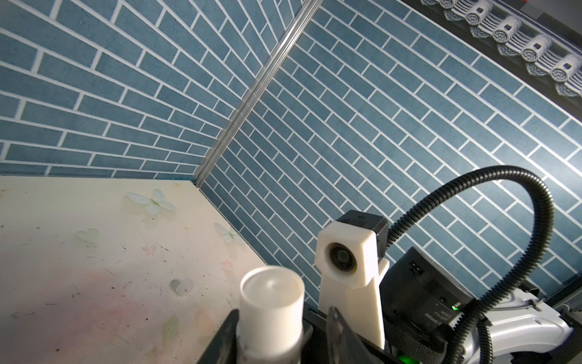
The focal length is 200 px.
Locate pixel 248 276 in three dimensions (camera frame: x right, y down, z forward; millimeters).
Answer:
(-13, 28, 80)

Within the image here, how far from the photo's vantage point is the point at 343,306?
0.478 feet

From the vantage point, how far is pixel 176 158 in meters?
0.670

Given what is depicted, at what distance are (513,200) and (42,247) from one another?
1023mm

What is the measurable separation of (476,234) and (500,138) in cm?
25.1

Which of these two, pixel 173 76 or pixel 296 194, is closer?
pixel 173 76

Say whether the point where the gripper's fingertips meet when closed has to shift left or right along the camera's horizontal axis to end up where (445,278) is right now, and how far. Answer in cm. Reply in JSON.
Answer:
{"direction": "right", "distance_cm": 13.4}

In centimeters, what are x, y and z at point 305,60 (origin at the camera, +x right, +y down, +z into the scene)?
(7.5, -43.0, 67.8)

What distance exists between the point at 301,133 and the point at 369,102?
0.227m

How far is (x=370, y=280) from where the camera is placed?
0.403ft

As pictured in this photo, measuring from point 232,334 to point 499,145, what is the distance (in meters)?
0.787

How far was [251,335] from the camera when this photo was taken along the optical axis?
0.234 ft

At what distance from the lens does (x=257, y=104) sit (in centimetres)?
73.4

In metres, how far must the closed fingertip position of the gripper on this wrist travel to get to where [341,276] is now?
0.051

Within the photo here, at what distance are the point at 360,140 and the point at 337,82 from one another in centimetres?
19.2

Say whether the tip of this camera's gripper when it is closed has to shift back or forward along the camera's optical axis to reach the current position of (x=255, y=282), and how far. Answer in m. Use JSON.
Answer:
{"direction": "back", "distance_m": 0.017}

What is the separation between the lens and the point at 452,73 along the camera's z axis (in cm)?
56.6

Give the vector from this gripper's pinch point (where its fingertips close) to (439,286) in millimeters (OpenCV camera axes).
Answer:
(130, 16, 73)

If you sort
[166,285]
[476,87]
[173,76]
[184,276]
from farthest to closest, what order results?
[476,87] → [173,76] → [184,276] → [166,285]

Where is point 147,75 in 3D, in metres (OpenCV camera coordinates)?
(-0.291, -0.247, 0.437)

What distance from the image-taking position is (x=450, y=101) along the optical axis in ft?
1.877

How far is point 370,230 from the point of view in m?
0.118

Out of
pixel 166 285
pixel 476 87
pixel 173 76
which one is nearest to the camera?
pixel 166 285

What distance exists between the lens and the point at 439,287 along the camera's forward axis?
16.7 cm

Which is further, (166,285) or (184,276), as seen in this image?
(184,276)

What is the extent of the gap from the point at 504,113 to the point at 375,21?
0.429 metres

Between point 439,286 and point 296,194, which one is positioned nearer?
point 439,286
